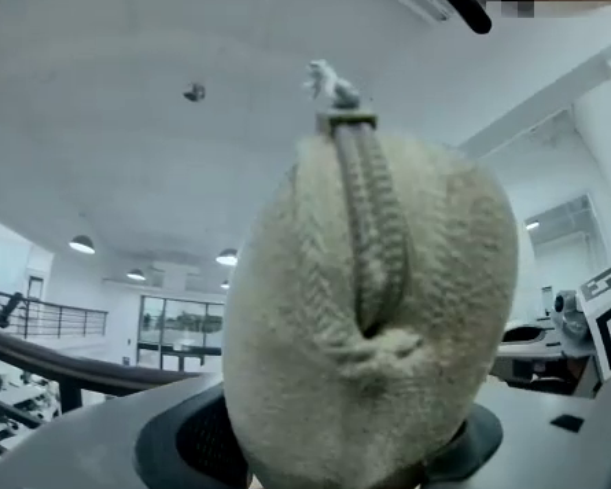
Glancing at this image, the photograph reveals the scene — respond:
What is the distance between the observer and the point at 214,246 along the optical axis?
5.14m

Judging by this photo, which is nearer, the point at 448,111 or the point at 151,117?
the point at 448,111

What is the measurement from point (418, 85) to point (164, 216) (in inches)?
184.08

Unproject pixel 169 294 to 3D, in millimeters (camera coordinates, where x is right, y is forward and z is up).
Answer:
(-3930, 5316, -1362)

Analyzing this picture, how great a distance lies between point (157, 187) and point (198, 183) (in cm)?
79.5

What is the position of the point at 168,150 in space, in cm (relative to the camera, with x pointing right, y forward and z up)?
(-199.1, 265.1, 139.8)

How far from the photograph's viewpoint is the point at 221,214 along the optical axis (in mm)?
4089

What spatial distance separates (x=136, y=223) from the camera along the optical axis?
401.5cm

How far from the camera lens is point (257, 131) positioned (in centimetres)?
257.7

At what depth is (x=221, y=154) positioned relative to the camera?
285.6 cm

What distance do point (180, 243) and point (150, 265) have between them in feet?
4.22

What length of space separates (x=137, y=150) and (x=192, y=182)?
997mm

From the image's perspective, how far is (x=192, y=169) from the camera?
303.2cm

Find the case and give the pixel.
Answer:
[370,330]

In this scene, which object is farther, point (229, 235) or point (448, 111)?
point (229, 235)

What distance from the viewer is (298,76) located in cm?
191.9

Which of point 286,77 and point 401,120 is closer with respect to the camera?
point 401,120

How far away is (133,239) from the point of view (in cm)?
449.5
